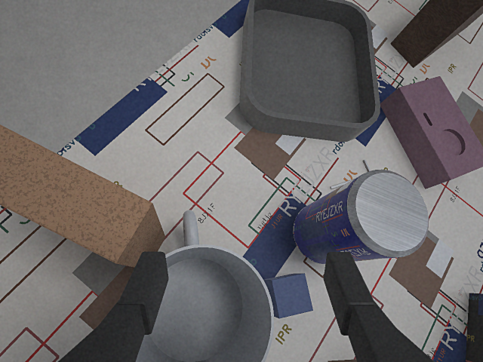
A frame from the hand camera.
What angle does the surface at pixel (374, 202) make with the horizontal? About 0 degrees.
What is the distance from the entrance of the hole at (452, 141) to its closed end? About 5 millimetres.
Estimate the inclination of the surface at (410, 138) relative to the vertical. About 0 degrees.
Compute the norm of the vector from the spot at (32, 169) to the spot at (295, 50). About 342 millimetres.
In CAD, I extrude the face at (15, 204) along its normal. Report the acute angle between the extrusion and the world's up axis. About 0 degrees.
